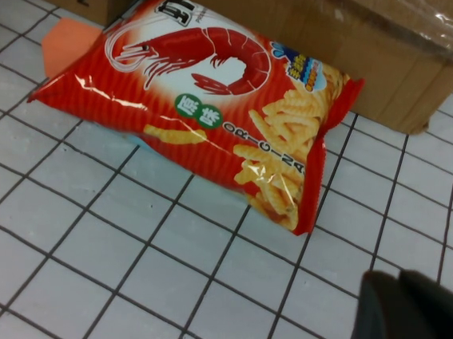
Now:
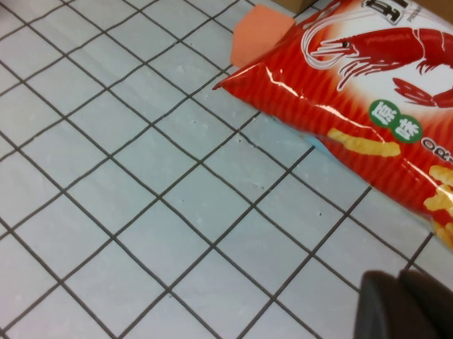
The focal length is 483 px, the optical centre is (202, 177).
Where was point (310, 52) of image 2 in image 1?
[114, 57]
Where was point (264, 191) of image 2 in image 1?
[96, 194]
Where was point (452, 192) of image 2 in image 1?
[254, 165]
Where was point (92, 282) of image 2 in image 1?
out of view
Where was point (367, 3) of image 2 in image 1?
[159, 9]
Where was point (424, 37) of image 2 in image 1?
[212, 34]
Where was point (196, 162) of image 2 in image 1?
[21, 177]
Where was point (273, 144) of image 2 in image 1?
[99, 149]
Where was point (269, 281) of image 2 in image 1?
[110, 277]
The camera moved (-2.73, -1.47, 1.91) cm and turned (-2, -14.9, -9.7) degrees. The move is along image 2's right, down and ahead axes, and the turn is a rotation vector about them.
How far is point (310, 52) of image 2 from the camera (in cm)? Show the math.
In image 1: (114, 57)
Lens distortion: small
Corrected for the turn = (114, 57) rotated by (2, 14.9, 9.7) degrees = (263, 37)
Disparity in x = 263 - 310 = -47 px
Pixels from centre = 263 - 202 = 61 px
Depth = (focal length * move right - pixels from centre * move ahead) / disparity = (483 * (-2.73) - 61 * 1.91) / (-47) = (-1318.59 - 116.51) / (-47) = -1435.1 / (-47) = 30.5 cm
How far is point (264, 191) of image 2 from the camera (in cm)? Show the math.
In image 1: (96, 194)
Lens distortion: small
Corrected for the turn = (96, 194) rotated by (2, 14.9, 9.7) degrees = (223, 170)
Disparity in x = 223 - 264 = -41 px
Pixels from centre = 223 - 202 = 21 px
Depth = (focal length * move right - pixels from centre * move ahead) / disparity = (483 * (-2.73) - 21 * 1.91) / (-41) = (-1318.59 - 40.11) / (-41) = -1358.7 / (-41) = 33.1 cm
